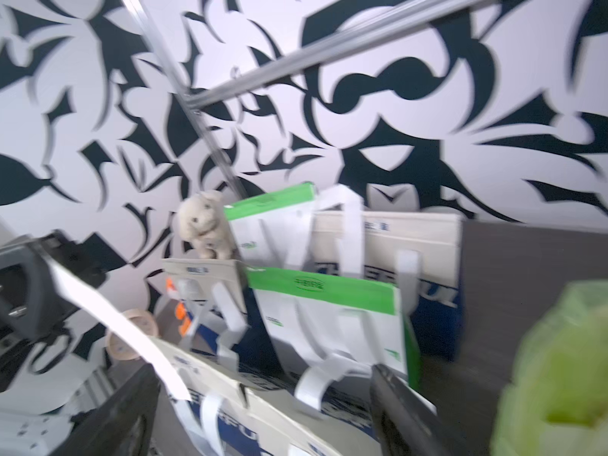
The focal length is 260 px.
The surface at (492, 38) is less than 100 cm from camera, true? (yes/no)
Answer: Yes.
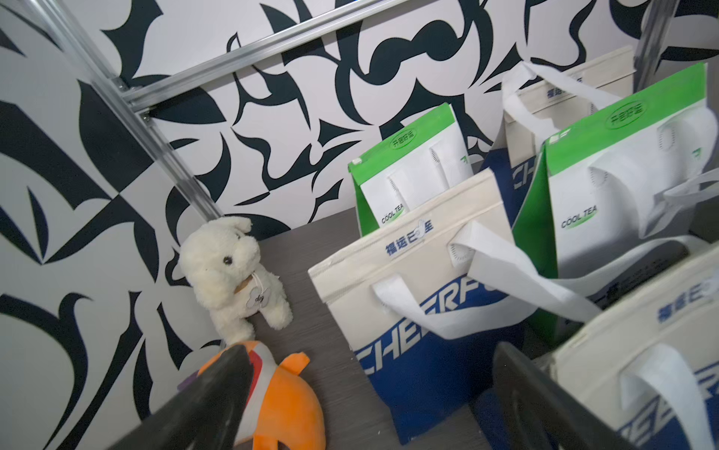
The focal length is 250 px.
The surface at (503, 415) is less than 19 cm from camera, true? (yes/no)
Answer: Yes.
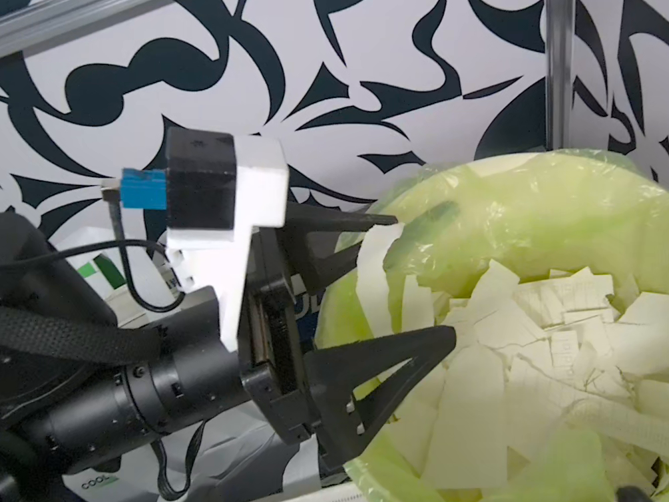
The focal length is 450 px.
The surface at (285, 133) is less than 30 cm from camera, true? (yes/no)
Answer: No.
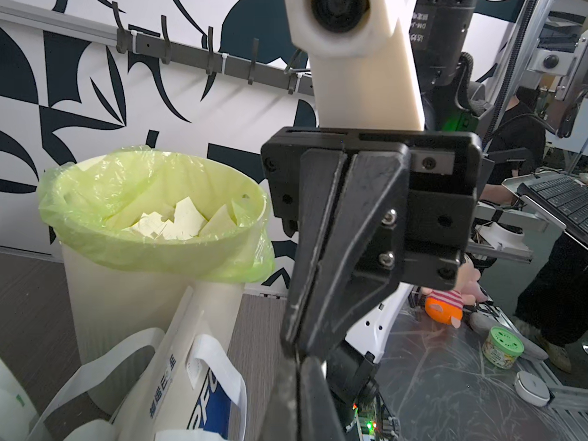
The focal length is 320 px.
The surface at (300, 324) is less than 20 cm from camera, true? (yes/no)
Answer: Yes.
